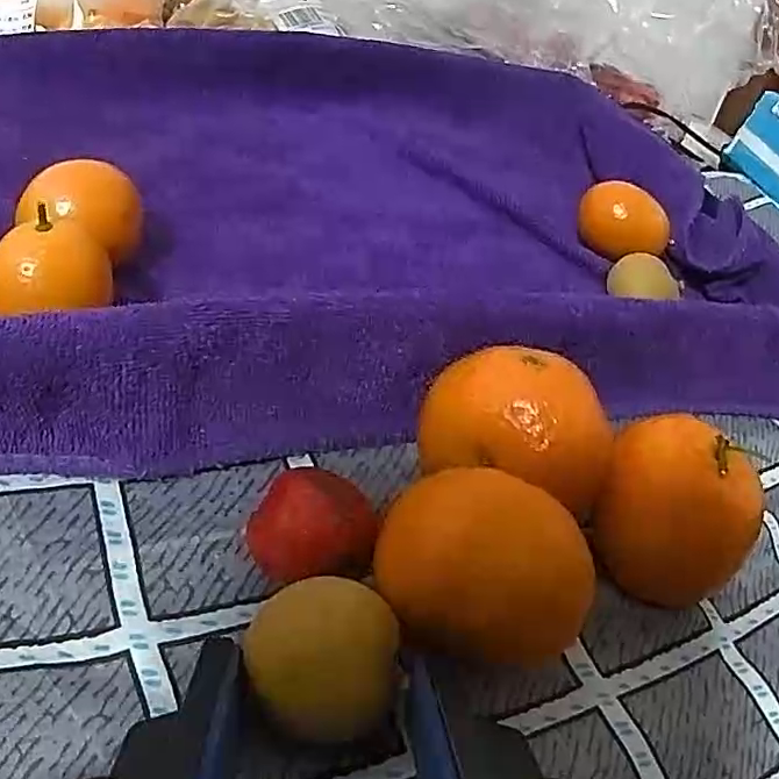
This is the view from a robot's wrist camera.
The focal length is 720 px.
**Question:** If the robot must leave behind whichever item appears nearer the top of the photo, which of the small orange near (512, 408) or the dull yellow-brown round fruit near (324, 640) does it take?
**Answer:** the dull yellow-brown round fruit

**Question:** If this photo were mirrored top-to-bottom, would the small orange near (512, 408) appear on the right or left of the dull yellow-brown round fruit near (324, 640)?
**Answer:** right

**Question:** In a swap of the dull yellow-brown round fruit near (324, 640) and the small orange near (512, 408), is the small orange near (512, 408)'s trip across the image toward the left or right?
**Answer:** left

